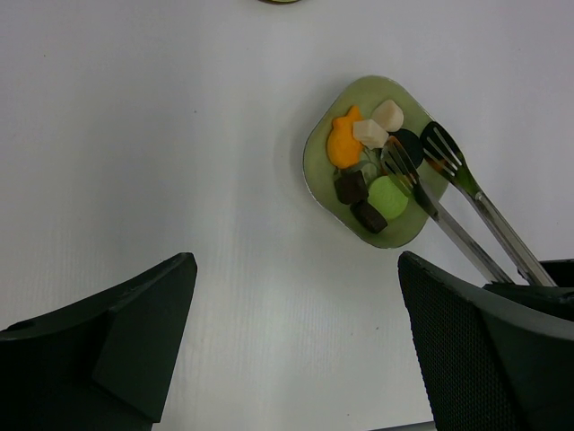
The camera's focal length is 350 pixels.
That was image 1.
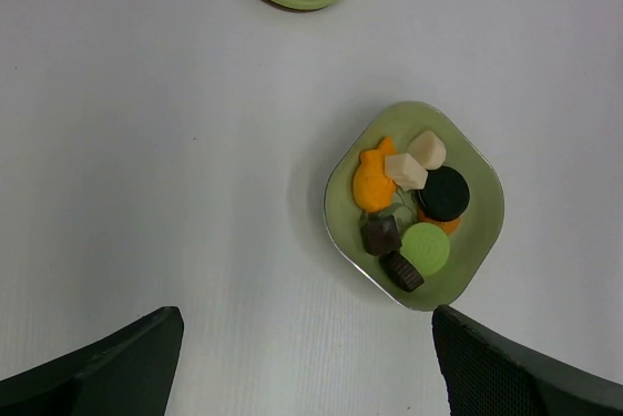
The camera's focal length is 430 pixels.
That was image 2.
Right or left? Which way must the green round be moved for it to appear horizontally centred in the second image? Left
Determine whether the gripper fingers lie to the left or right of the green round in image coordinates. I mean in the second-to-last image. Left
